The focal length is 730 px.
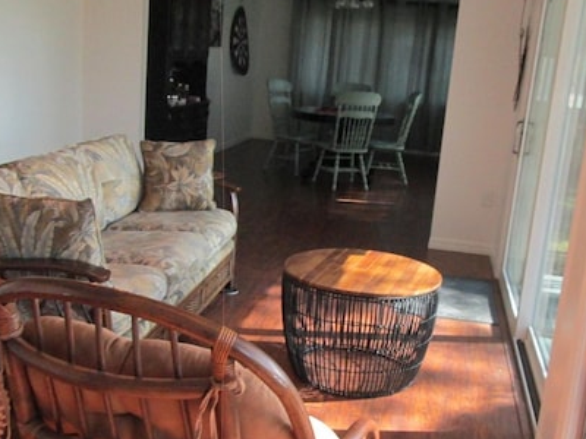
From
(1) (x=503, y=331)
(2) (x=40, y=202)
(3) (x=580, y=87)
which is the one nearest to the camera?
(2) (x=40, y=202)

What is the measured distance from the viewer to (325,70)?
33.6 ft

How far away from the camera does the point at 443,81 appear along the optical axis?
1007 centimetres

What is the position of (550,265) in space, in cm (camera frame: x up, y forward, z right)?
(-22, 342, 122)

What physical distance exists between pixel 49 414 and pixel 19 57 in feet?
13.0

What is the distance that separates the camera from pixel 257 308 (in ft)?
13.0

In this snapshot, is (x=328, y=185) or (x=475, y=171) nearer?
(x=475, y=171)

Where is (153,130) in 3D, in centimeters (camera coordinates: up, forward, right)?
(75, 639, -119)

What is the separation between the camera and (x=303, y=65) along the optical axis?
33.8 ft

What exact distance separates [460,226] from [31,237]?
12.0ft

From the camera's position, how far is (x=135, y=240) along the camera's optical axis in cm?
338

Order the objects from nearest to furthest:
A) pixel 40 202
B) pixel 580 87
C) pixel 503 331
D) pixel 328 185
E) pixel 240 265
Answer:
pixel 40 202 < pixel 580 87 < pixel 503 331 < pixel 240 265 < pixel 328 185

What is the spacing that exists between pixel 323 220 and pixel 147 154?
235 cm

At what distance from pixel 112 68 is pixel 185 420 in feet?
15.7

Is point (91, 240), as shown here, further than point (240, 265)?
No

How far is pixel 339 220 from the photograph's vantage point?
616 cm

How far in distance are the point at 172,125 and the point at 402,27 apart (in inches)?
175

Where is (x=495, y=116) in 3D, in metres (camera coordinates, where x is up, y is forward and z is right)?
(0.74, 5.25, 1.45)

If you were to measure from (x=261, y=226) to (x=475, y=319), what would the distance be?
2.20 metres

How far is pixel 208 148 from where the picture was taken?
409cm

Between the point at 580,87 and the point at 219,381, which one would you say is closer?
the point at 219,381

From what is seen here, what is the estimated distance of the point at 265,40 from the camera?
34.2 feet

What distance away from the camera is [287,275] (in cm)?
307
